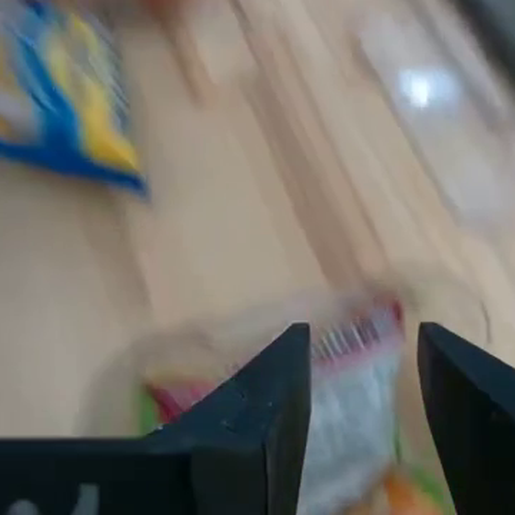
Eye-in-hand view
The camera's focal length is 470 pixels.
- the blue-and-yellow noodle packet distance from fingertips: 254 millimetres
